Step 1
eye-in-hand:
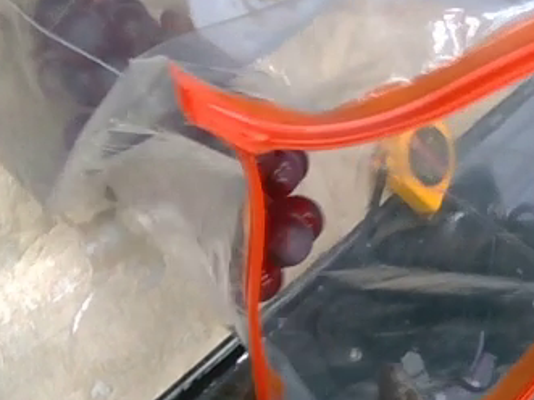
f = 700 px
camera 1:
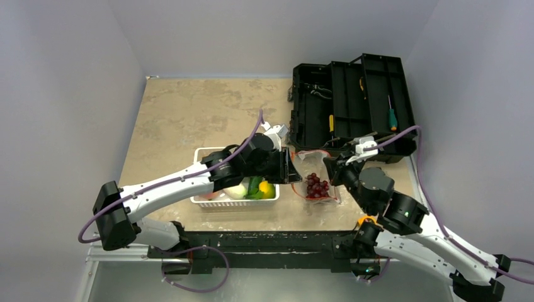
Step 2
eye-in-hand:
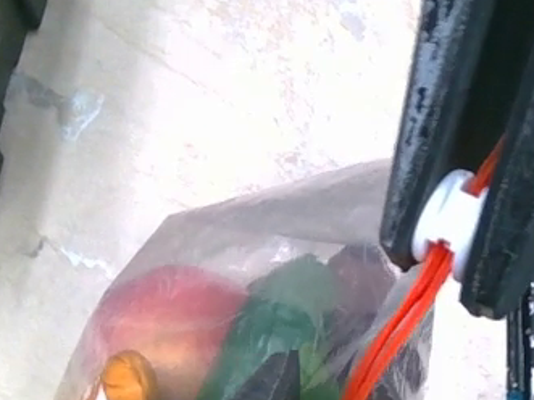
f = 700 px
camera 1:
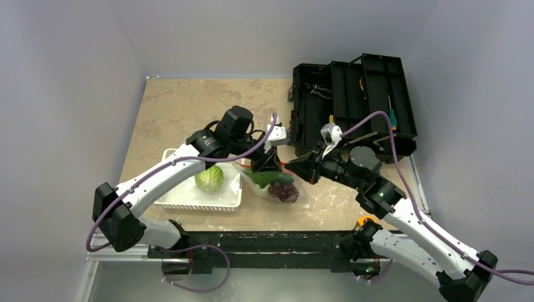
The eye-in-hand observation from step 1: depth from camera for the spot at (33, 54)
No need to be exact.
The depth is 32 cm.

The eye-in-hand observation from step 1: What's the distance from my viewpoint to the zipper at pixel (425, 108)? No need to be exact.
That's 9 cm.

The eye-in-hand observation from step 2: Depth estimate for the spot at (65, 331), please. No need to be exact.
It's roughly 36 cm from the lens.

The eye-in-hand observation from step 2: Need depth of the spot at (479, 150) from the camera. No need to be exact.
Around 10 cm.

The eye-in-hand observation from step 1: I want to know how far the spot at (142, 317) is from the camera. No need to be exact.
36 cm or so.

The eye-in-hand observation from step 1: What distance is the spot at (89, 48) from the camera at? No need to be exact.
I'd estimate 32 cm.

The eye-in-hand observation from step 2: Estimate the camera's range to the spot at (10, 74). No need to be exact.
About 40 cm.

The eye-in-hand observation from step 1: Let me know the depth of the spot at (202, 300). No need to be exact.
38 cm or so.

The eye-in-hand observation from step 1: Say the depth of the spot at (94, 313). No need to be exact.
Roughly 34 cm from the viewpoint.

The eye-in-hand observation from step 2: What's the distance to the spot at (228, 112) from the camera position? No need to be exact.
About 40 cm from the camera.

